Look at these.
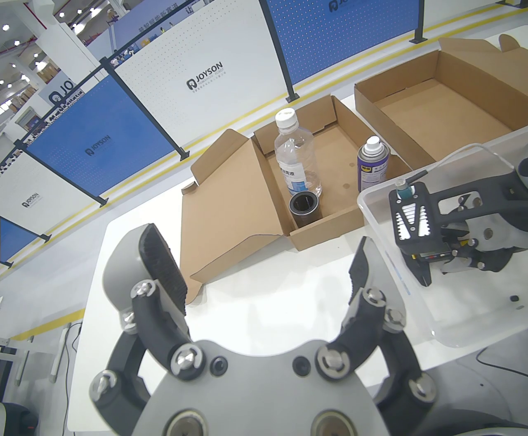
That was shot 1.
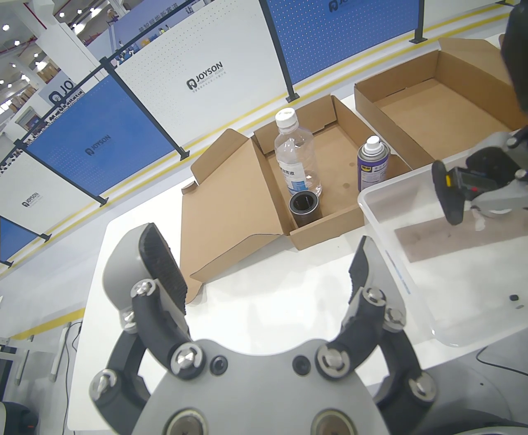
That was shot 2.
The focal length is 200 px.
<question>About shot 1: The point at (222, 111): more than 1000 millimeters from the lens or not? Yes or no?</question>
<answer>Yes.</answer>
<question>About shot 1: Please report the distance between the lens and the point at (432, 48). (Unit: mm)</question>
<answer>Approximately 1686 millimeters.</answer>
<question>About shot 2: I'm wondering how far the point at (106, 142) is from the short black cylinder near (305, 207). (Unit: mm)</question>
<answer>Approximately 2878 millimeters.</answer>
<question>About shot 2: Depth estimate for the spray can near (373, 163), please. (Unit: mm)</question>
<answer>Approximately 292 millimeters.</answer>
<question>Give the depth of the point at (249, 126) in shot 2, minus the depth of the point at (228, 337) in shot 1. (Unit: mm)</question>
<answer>1900 millimeters.</answer>
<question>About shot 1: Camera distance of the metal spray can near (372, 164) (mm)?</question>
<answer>Approximately 294 millimeters.</answer>
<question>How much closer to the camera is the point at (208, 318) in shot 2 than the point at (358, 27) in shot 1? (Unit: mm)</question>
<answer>1411 millimeters.</answer>
